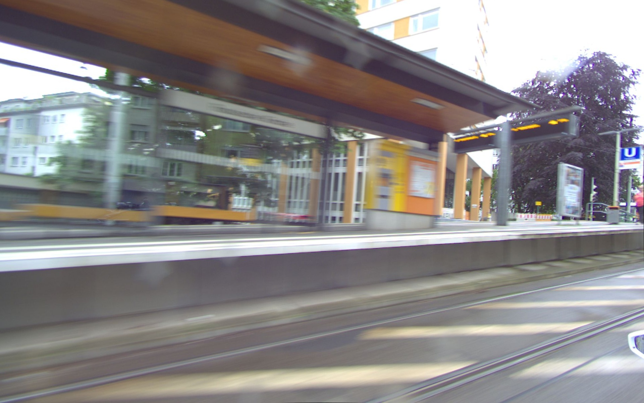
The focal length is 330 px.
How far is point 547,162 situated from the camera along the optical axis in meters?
34.8

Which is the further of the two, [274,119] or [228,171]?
[228,171]

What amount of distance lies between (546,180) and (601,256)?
31933 mm

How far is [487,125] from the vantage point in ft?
35.9

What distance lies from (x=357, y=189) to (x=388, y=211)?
17.8 meters

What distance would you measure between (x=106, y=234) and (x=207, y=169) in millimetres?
13459

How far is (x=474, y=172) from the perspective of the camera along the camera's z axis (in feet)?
106

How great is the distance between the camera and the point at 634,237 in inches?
481

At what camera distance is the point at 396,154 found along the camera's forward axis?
796 centimetres

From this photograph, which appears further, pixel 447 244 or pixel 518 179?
pixel 518 179

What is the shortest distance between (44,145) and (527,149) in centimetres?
6017

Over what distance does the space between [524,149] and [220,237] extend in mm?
40509

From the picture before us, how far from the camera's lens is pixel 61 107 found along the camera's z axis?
42895 millimetres

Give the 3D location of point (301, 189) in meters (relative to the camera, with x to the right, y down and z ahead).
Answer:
(-1.97, -1.22, 28.48)

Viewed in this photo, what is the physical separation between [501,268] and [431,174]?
2797 millimetres

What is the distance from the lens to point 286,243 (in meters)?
5.07

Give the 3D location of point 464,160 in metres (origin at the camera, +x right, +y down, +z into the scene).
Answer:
(11.42, -3.44, 26.96)

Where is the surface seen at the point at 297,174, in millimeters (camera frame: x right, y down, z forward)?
(-2345, -2509, 28954)

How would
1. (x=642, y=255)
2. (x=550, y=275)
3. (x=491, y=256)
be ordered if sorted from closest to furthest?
(x=550, y=275), (x=491, y=256), (x=642, y=255)

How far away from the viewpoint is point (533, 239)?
28.6ft

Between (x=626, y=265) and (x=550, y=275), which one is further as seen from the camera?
(x=626, y=265)

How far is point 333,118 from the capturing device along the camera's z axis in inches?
280

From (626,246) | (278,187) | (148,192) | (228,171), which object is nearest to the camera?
(148,192)
